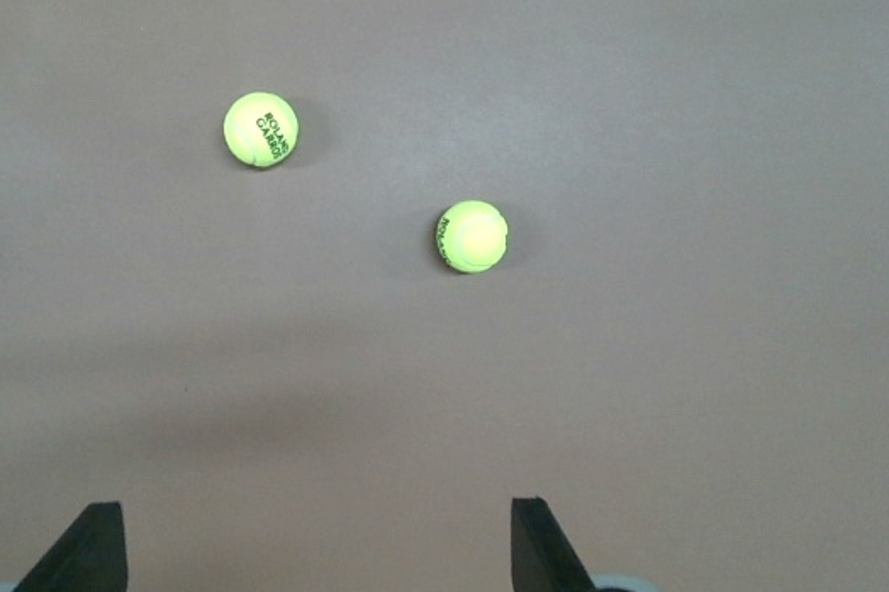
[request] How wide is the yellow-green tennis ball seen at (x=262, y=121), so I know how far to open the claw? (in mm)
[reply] Probably around 67 mm.
